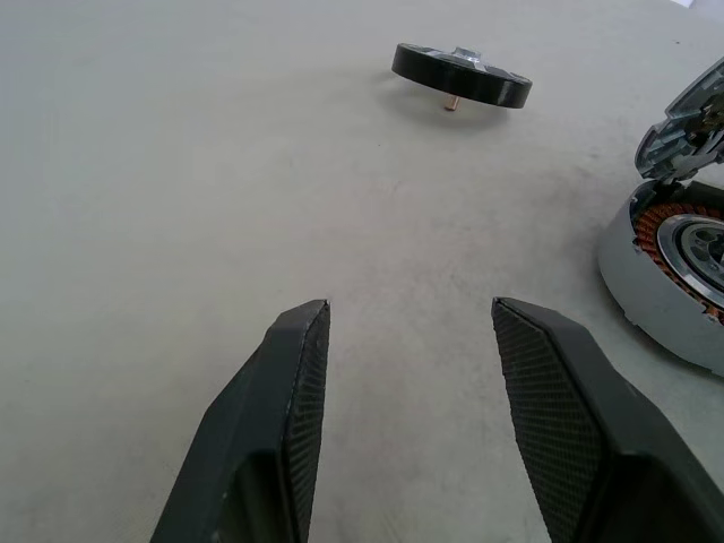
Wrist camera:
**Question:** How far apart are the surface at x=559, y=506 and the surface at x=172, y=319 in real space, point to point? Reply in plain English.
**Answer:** Around 12.0 cm.

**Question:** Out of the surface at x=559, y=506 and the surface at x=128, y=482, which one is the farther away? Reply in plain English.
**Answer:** The more distant is the surface at x=128, y=482.

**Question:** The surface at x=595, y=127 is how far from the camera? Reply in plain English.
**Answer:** Approximately 27.9 cm.

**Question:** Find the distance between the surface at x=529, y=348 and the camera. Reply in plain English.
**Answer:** Somewhere near 8.1 cm.

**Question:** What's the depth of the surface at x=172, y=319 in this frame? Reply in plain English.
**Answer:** 14.4 cm.

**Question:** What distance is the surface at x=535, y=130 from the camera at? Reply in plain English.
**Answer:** The surface at x=535, y=130 sits about 26.6 cm away.

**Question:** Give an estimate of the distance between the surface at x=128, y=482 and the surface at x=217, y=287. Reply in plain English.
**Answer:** roughly 6.8 cm

